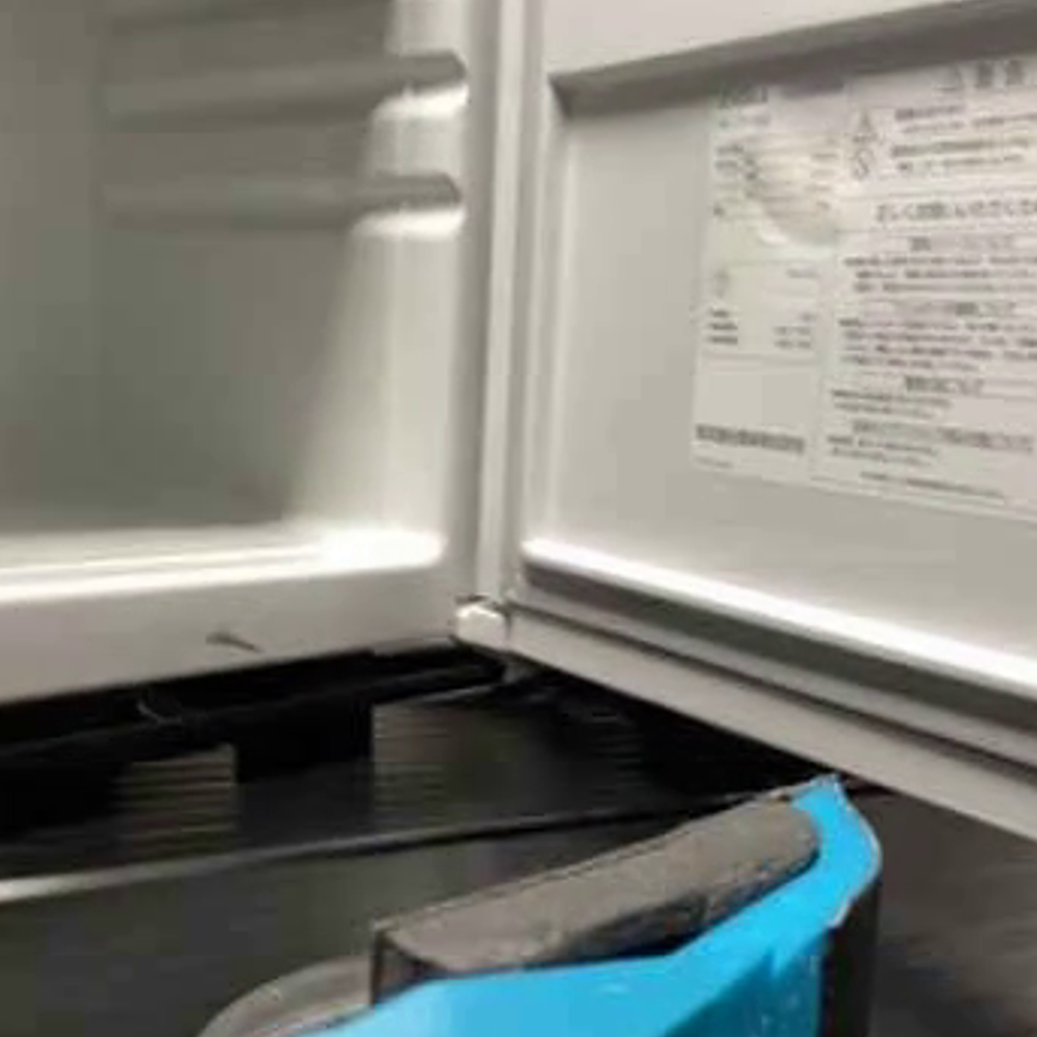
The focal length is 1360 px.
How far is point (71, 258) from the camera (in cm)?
68.4
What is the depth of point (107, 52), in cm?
66.4
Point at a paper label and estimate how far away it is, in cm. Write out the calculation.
Location: (917, 225)
Opposite edges: (879, 495), (932, 69)
Size in the image = √((932 − 879)² + (495 − 69)²) = 429 px
Actual size ≈ 11.5 cm
Depth = focal length × actual size ÷ size in the image = 1360 × 11.5 ÷ 429 = 36.5 cm
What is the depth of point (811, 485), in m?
0.417
